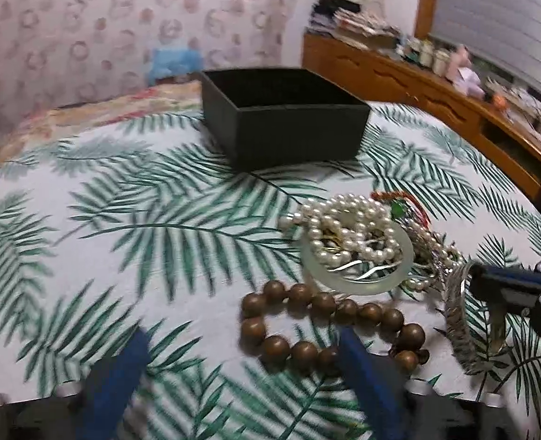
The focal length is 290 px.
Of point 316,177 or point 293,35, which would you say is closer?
point 316,177

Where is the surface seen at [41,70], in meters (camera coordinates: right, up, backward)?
(-1.474, 1.076, -1.277)

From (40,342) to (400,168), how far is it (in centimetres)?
33.5

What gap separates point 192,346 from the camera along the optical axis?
128mm

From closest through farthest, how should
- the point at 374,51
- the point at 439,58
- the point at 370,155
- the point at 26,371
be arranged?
the point at 26,371, the point at 370,155, the point at 439,58, the point at 374,51

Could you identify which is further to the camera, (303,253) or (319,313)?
(303,253)

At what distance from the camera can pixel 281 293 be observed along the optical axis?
147 mm

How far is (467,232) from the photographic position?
221 mm

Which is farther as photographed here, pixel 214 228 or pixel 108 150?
pixel 108 150

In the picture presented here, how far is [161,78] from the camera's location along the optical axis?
1.657m

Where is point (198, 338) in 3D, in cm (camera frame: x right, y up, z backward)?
(-3.5, -5.9, -13.2)

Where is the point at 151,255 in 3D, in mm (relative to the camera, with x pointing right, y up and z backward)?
(-73, -21, -166)

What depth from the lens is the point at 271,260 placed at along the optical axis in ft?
0.570

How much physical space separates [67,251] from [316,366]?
172 mm

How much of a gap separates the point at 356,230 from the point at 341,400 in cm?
10.6

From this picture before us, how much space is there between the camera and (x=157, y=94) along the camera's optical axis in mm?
1160

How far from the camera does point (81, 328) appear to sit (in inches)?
4.87

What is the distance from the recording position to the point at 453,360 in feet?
0.439

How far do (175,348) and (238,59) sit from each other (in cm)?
215.8

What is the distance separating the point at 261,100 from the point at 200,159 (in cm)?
12.5

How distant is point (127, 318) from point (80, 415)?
8.4cm

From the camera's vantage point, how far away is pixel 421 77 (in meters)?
1.196

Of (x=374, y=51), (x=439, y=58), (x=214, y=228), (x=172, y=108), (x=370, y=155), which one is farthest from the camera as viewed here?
(x=374, y=51)
